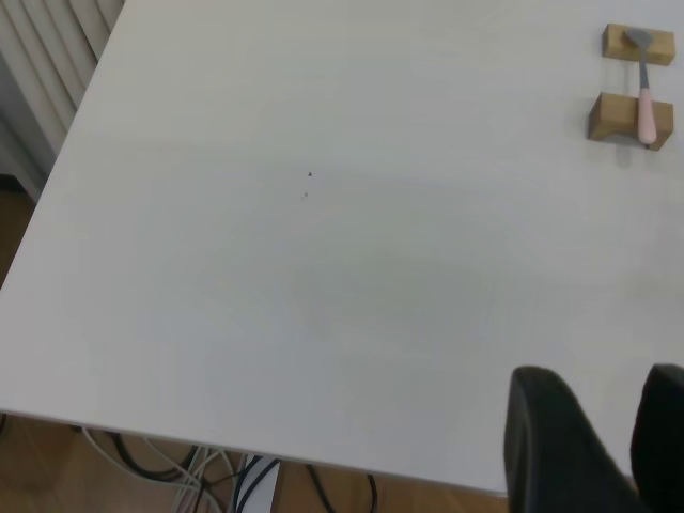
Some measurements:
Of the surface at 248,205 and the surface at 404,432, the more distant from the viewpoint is the surface at 248,205.
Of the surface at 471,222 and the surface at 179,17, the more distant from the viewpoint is the surface at 179,17.
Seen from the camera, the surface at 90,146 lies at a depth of 57.0 cm.
